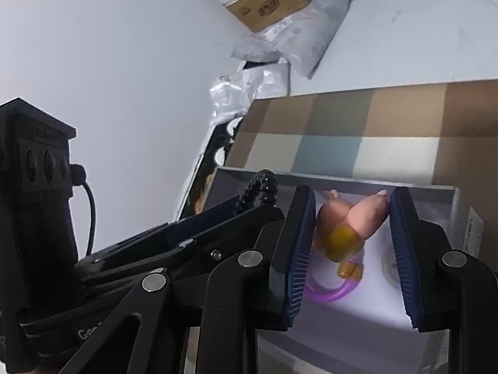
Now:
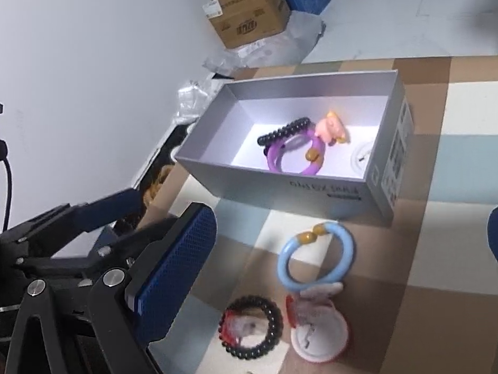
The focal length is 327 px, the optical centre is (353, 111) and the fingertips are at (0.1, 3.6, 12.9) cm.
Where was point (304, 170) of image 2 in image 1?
[339, 288]
